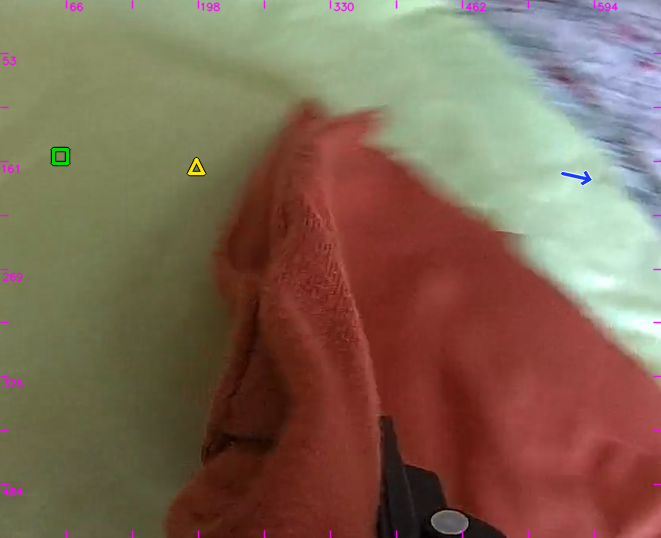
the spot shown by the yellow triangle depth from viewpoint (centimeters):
21.7
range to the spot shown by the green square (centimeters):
18.3
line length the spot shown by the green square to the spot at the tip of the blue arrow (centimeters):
30.6
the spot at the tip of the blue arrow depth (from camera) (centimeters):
28.2
